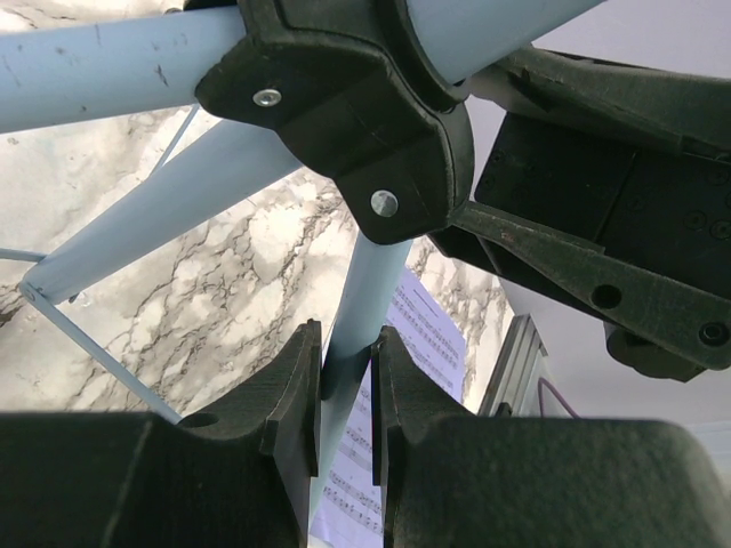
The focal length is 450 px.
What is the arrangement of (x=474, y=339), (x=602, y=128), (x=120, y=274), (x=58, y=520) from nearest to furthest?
(x=58, y=520)
(x=602, y=128)
(x=120, y=274)
(x=474, y=339)

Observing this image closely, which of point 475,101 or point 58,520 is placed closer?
point 58,520

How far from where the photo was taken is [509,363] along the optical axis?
0.69 meters

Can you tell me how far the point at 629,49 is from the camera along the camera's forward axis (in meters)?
0.55

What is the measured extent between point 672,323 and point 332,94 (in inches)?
4.78

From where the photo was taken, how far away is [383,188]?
0.10 m

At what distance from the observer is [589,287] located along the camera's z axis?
0.13 m

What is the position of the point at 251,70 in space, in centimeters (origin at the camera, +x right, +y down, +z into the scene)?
(-1.9, -3.5, 7.3)

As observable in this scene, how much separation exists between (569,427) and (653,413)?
0.91 meters

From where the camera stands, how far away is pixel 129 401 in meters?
0.26

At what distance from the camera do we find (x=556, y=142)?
0.530 feet

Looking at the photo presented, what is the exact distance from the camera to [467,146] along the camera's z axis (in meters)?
0.10

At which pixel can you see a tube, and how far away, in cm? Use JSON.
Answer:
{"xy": [366, 287], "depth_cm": 11.4}

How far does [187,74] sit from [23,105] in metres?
0.03

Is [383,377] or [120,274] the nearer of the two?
[383,377]

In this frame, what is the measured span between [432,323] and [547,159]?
0.39 m

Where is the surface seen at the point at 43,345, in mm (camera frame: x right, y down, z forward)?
(-169, 34, 230)

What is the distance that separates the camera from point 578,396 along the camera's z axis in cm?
82.6
